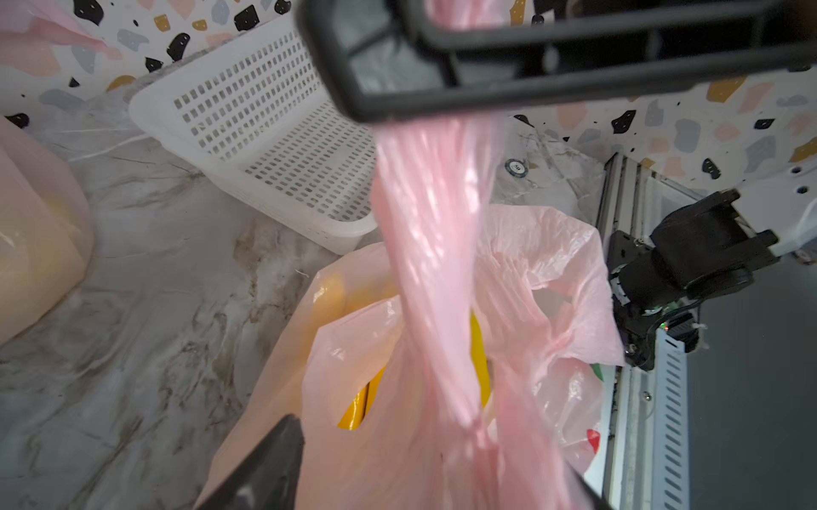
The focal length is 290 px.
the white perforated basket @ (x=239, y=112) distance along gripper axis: 34.2 cm
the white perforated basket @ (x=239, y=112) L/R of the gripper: Left
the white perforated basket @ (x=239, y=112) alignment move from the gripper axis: 20.7 cm left and 8.7 cm up
